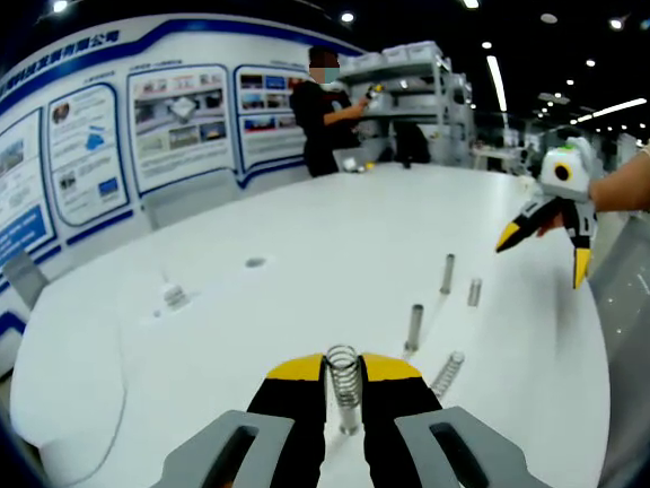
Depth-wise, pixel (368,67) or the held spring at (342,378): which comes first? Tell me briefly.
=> The held spring at (342,378), it seems.
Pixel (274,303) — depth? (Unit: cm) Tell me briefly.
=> 32.7 centimeters, roughly.
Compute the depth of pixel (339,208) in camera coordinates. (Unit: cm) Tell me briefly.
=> About 71.5 centimeters from the camera.
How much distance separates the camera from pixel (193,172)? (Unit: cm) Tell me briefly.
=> I'd say 177.0 centimeters.
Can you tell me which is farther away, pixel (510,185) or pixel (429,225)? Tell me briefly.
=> That would be pixel (510,185).
